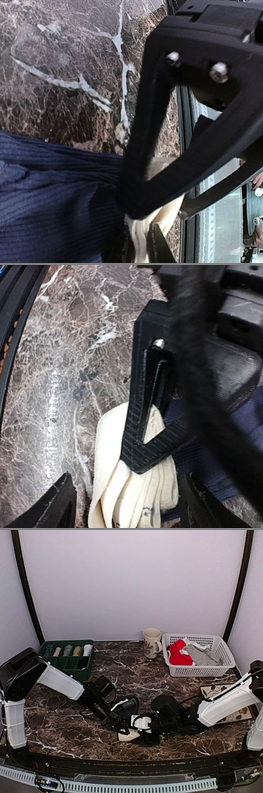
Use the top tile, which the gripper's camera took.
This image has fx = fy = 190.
**Question:** Say how far the navy underwear at column 35, row 208 is from the spot at column 148, row 231. Tell me briefly.
**Answer:** Around 5.1 cm.

**Question:** Compute the depth of the spot at column 153, row 106 in camera coordinates. Tell me briefly.
**Answer:** 7.9 cm.

**Question:** checking depth order, the spot at column 121, row 201 or the spot at column 76, row 91 nearer the camera? Tell me briefly.
**Answer:** Looks like the spot at column 121, row 201.

**Question:** Camera distance of the navy underwear at column 35, row 208? Answer in a sentence.
**Answer:** Its depth is about 6.4 cm.

**Question:** Let me know the depth of the spot at column 197, row 70. Tell me briefly.
**Answer:** Close to 6.6 cm.

**Question:** What's the depth to the spot at column 148, row 231? Tell me briefly.
**Answer:** Depth: 8.0 cm.

**Question:** In this picture, how far from the camera is the spot at column 26, row 92? Answer in a sentence.
**Answer:** It's 8.1 cm away.

